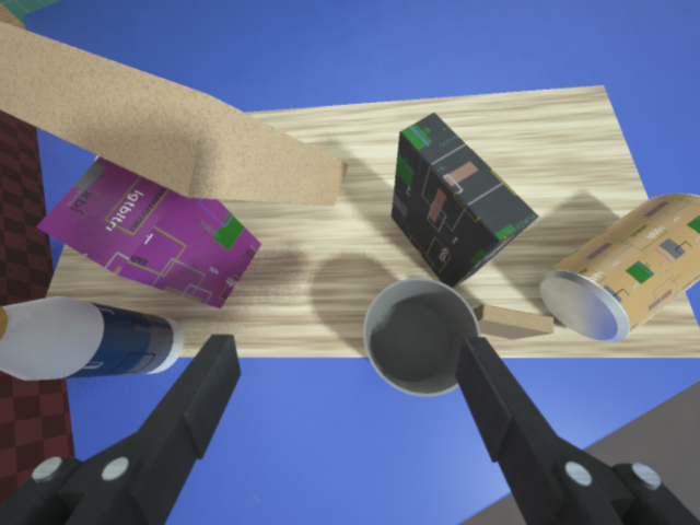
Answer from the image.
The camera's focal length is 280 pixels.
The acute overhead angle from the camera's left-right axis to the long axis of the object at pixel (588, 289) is 33 degrees.
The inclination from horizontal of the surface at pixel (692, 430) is 90 degrees.
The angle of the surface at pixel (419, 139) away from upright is 90 degrees.
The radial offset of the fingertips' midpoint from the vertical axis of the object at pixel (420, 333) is 4 cm.
